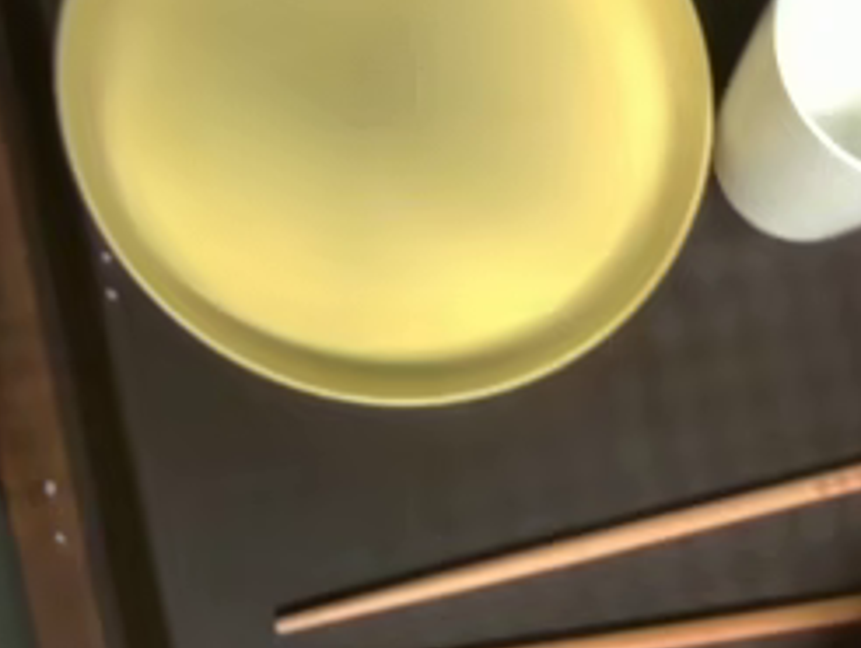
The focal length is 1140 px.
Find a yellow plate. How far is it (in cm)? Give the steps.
Pixel: (386, 61)
Opposite edges: (64, 134), (708, 134)
Size in the image = 708 - 64 = 644 px
Real size ~ 18.2 cm
Depth = focal length * real size / size in the image = 1140 * 18.2 / 644 = 32.2 cm
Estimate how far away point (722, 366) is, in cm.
35.7
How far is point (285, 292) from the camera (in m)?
0.327
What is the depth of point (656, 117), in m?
0.348
